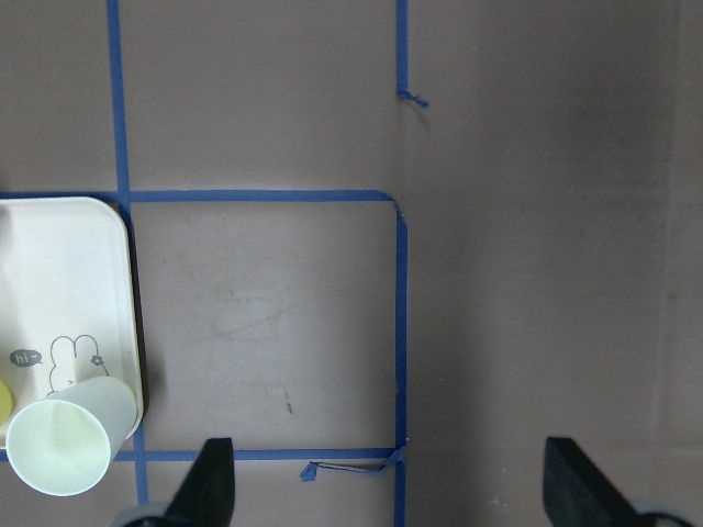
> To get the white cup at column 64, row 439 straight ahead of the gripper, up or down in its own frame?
down
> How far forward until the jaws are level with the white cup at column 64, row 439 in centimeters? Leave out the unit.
28.5
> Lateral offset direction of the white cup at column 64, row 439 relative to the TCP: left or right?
left
